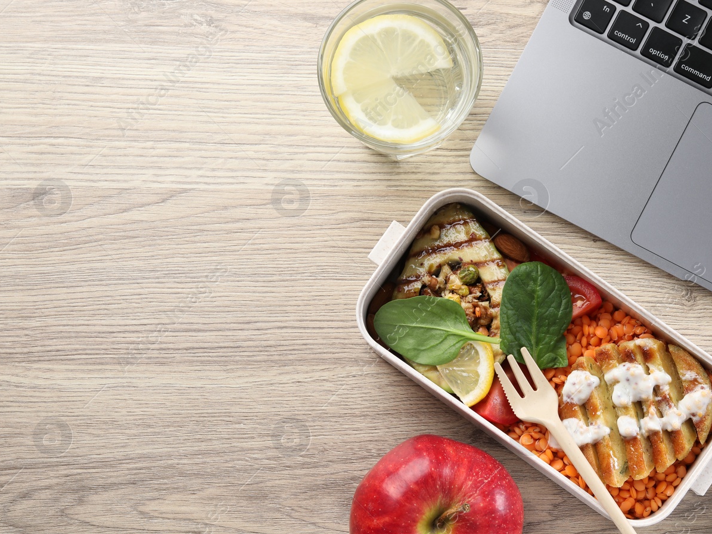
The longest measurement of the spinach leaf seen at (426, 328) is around 6 cm.
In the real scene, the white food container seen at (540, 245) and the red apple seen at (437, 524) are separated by 15 cm, point to point.
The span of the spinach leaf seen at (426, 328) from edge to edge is 3 cm.
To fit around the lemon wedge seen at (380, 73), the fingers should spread 6 cm.
